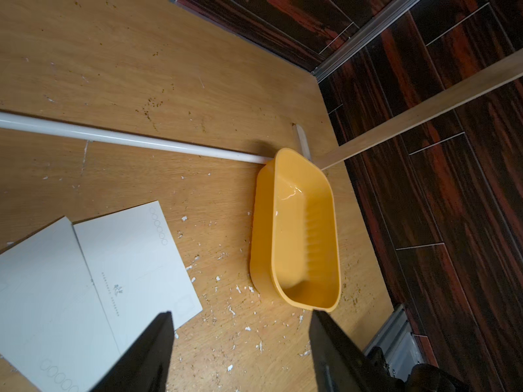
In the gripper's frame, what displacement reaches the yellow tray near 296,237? right 11.4 cm, then down 16.9 cm, then forward 28.6 cm
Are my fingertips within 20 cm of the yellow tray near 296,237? nope
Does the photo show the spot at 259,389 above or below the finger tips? below
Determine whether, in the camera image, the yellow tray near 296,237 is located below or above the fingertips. above
